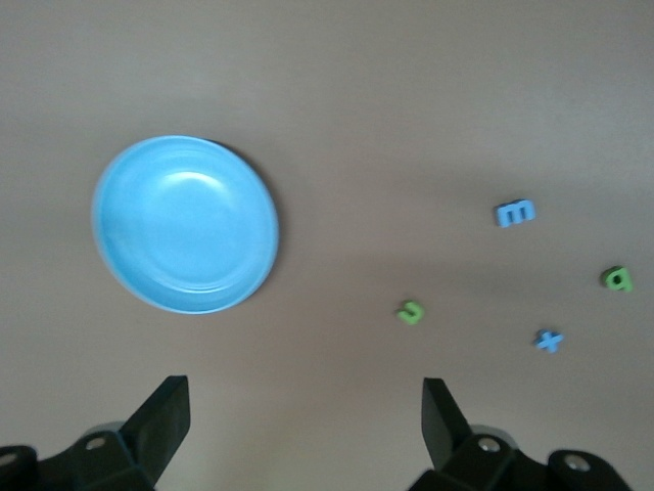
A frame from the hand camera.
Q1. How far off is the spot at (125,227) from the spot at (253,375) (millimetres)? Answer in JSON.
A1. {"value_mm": 239}

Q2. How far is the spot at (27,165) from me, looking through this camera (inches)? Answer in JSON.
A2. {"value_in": 17.4}

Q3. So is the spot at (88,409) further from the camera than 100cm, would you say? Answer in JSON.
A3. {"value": false}

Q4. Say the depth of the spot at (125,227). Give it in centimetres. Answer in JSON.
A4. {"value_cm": 45.0}

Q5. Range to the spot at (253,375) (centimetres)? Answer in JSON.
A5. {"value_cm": 51.0}

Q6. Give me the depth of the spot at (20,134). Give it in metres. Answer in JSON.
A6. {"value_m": 0.433}

